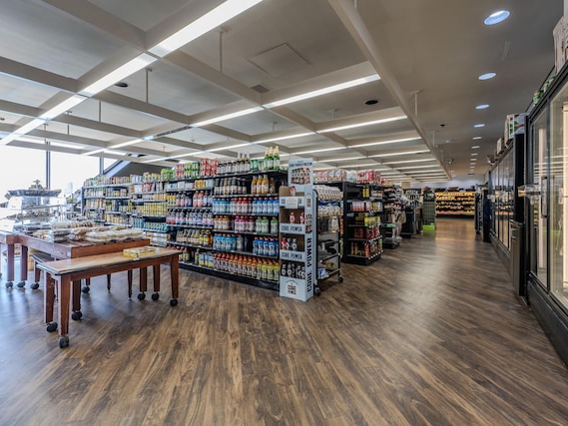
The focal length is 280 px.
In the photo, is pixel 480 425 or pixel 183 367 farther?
pixel 183 367

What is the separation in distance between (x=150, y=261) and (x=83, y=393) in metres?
1.59

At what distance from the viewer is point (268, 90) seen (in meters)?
6.09

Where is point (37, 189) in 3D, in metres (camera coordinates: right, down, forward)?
(-5.22, -0.51, 5.95)

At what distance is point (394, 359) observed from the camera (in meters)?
2.57

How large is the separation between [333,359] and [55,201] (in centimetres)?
741

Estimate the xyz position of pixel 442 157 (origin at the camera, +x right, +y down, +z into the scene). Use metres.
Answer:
(8.08, -2.86, 14.46)

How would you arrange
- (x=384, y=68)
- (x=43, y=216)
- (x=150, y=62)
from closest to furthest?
(x=150, y=62), (x=384, y=68), (x=43, y=216)

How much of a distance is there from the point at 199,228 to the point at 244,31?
360 centimetres

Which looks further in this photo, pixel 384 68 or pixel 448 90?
pixel 448 90

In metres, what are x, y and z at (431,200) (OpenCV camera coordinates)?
(8.45, -0.75, 16.24)

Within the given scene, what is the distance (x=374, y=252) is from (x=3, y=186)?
12.7 meters

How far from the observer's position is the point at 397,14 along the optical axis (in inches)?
145

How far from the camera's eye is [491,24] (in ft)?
13.0

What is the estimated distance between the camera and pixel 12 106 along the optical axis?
17.8 ft

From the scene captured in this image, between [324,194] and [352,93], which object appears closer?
[324,194]

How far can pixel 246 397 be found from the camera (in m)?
2.07

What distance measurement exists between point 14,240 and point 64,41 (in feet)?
10.6

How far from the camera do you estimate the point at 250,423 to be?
1824 millimetres

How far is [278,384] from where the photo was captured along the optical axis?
221 centimetres

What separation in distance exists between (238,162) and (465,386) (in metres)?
4.37

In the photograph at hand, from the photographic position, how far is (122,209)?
797 cm

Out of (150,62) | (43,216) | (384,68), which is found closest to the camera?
(150,62)
